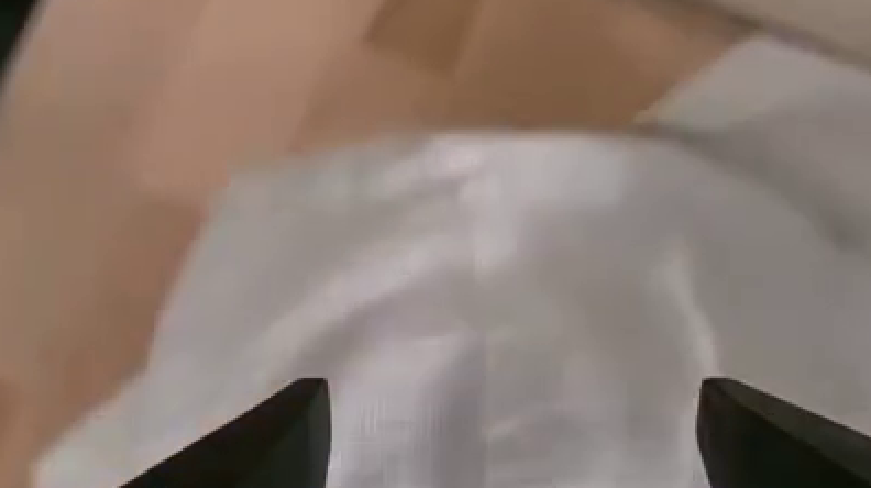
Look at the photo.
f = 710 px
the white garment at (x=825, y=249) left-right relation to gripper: right
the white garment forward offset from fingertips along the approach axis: 113 mm
